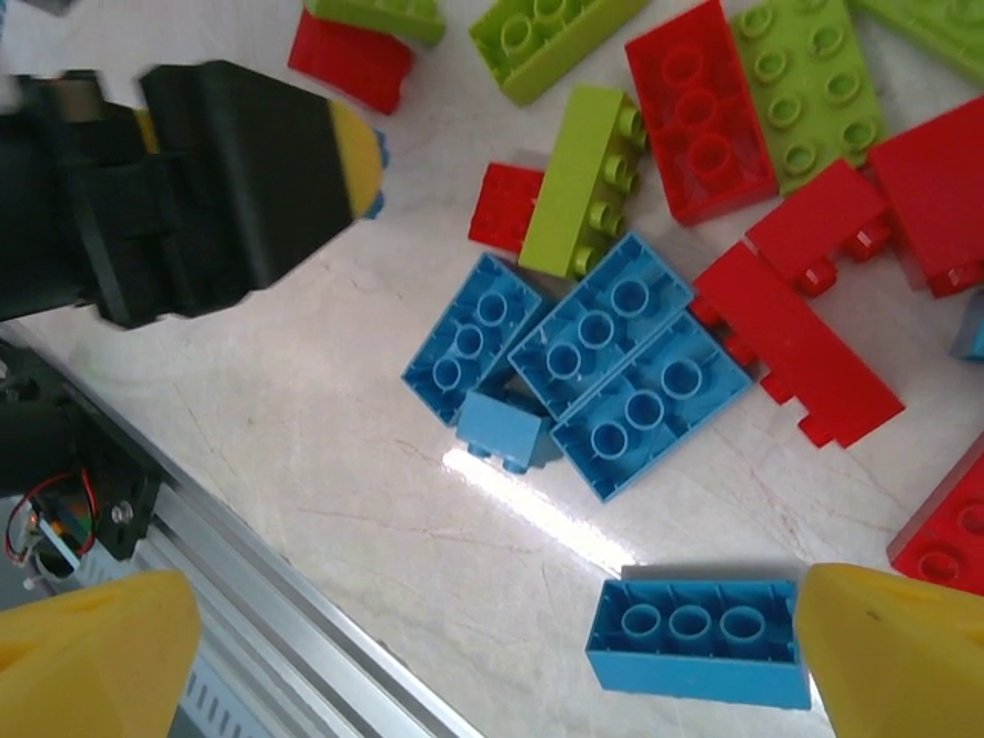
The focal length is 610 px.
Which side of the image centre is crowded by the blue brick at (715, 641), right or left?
right
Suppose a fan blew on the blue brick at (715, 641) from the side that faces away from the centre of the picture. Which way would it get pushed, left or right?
left
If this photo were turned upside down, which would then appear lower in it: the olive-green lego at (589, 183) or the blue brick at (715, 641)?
the olive-green lego
